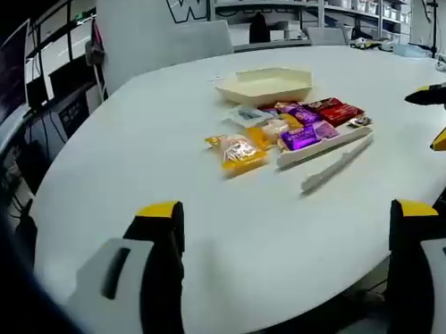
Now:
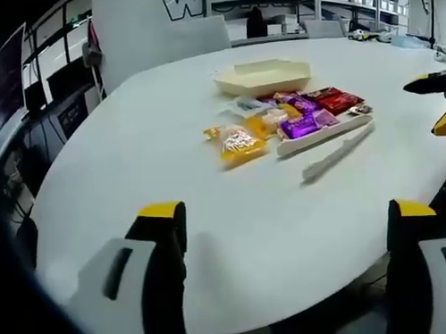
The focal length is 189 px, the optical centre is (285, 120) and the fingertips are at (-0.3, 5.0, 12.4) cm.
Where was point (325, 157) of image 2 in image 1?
[324, 169]
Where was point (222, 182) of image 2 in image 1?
[222, 190]
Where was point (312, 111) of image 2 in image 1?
[312, 122]
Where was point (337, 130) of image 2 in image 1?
[336, 142]
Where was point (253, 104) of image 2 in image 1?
[254, 113]
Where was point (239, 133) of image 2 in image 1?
[240, 143]
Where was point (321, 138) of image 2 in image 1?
[320, 150]
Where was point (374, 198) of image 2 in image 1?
[372, 209]
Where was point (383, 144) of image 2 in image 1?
[382, 156]
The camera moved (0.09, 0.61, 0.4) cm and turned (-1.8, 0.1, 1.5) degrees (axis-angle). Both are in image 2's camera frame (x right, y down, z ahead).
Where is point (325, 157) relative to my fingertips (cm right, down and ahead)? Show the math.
Match in image 1: (324, 169)
Lens distortion: small
Corrected for the turn = (324, 169) rotated by (1.8, -0.1, -1.5) degrees = (325, 162)
Disparity in y = 162 - 157 = 5 px, too small to triangulate
Depth by eye ≈ 17.7 cm
Right of the camera ≈ 3.9 cm
Down from the camera ≈ 3.5 cm
Offset = (right, down, depth) - fingertips = (3.9, 3.5, 17.7) - (-0.3, 5.0, 12.4) = (4.2, -1.5, 5.3) cm
Between the fingers? no
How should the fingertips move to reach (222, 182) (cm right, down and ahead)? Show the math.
Match in image 1: (222, 190)
Lens distortion: small
Corrected for the turn = (222, 190) rotated by (1.8, -0.1, -1.5) degrees = (224, 185)
Disparity in y = 185 - 182 = 3 px, too small to triangulate
Depth by eye ≈ 17.0 cm
Right of the camera ≈ -6.1 cm
Down from the camera ≈ 6.0 cm
Offset = (right, down, depth) - fingertips = (-6.1, 6.0, 17.0) - (-0.3, 5.0, 12.4) = (-5.8, 1.0, 4.6) cm
Between the fingers? no
